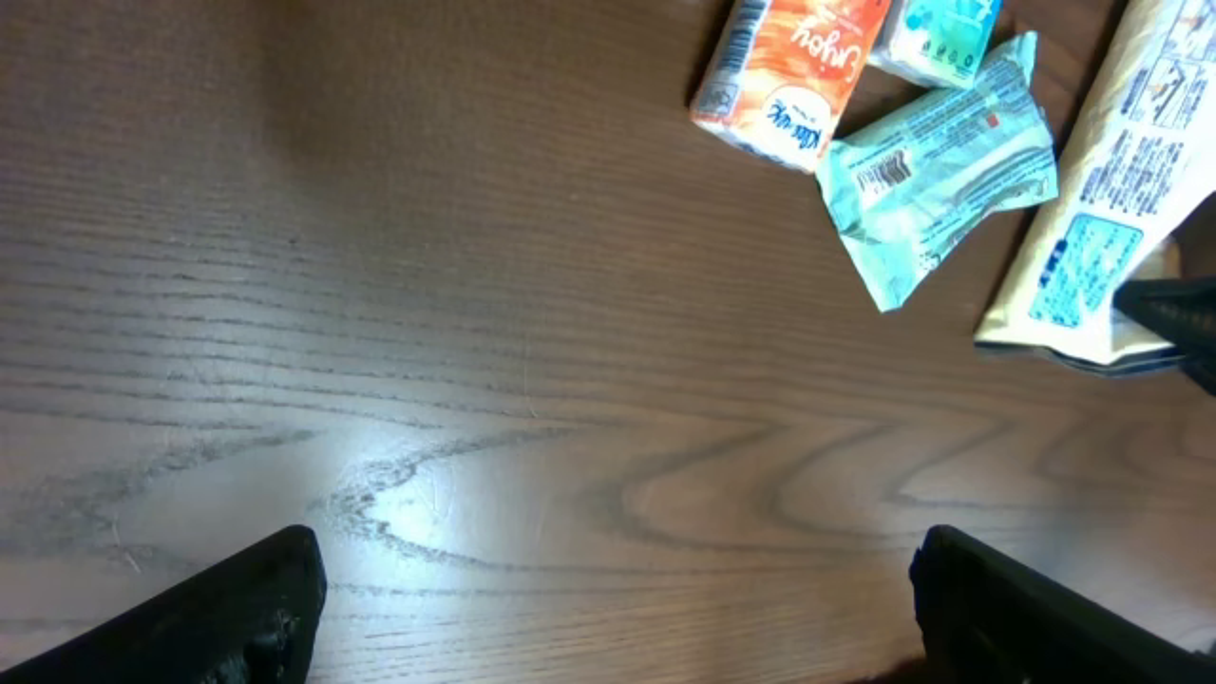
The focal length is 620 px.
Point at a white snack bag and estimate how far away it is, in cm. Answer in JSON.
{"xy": [1137, 173], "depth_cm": 31.8}
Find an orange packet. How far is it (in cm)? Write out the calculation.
Position in the image: (795, 44)
Endpoints: (722, 34), (851, 90)
Size in pixels = √((851 − 722)² + (90 − 34)²) = 141 px
Actual size ≈ 5.4 cm
Depth = focal length × actual size ÷ size in pixels = 620 × 5.4 ÷ 141 = 23.7 cm
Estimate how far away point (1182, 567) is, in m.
0.590
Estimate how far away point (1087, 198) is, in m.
0.326
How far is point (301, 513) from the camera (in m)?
0.237
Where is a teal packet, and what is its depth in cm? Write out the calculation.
Position in the image: (943, 164)
Endpoints: (842, 238), (1046, 120)
Size in pixels = √((1046 − 842)² + (238 − 120)²) = 236 px
Actual size ≈ 10.5 cm
Depth = focal length × actual size ÷ size in pixels = 620 × 10.5 ÷ 236 = 27.6 cm
